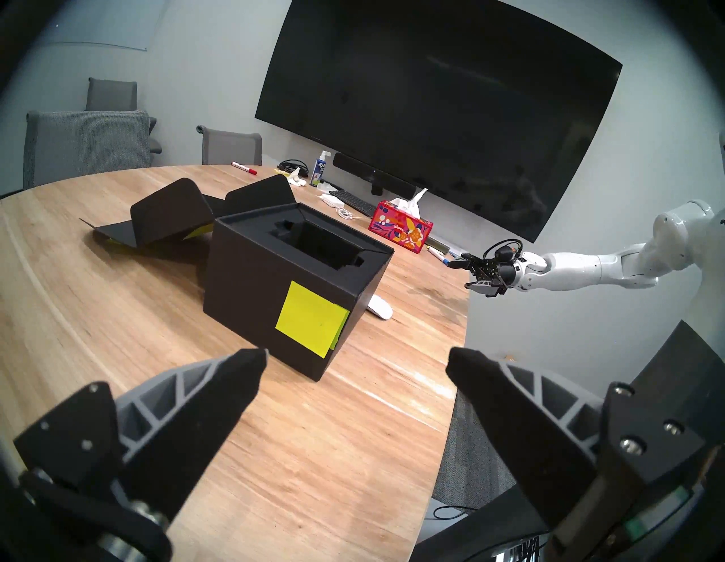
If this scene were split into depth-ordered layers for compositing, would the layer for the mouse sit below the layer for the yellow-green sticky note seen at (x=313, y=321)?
Yes
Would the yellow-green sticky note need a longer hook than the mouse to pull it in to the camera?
No
